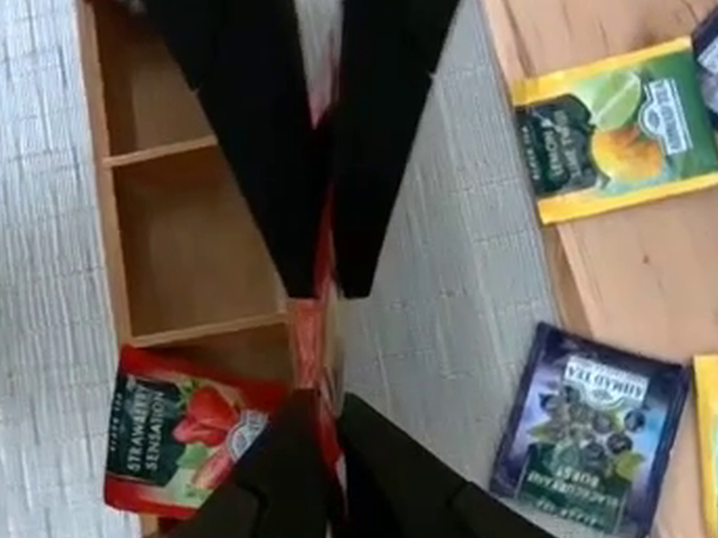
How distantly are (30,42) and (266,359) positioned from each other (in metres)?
0.215

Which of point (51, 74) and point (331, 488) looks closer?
point (331, 488)

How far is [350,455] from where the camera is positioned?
0.273ft

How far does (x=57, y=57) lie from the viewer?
0.344 metres

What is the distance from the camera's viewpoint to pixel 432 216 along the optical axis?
31.5 centimetres

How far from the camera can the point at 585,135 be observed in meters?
0.313

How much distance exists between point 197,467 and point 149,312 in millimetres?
73

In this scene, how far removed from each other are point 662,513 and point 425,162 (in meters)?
0.179

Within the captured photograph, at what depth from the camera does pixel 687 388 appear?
295mm

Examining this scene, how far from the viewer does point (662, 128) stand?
311 millimetres

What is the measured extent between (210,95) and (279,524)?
0.161 ft

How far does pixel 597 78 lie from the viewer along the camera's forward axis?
1.041 feet

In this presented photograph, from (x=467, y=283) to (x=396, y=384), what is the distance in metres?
0.055

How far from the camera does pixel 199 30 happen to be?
7.5 centimetres

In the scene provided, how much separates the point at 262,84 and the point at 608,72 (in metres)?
0.273

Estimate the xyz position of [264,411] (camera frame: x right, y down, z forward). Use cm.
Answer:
(-3.9, 5.8, 27.3)

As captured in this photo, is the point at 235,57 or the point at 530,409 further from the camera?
the point at 530,409

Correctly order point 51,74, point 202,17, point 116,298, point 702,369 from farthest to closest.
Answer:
point 51,74, point 702,369, point 116,298, point 202,17

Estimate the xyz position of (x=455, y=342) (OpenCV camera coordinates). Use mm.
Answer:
(41, 33, 305)

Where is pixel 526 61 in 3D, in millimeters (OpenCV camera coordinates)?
(74, -93, 324)

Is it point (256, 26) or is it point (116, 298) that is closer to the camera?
point (256, 26)

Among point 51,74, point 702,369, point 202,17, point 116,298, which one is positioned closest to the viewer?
point 202,17

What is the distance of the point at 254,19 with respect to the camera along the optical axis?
0.075m
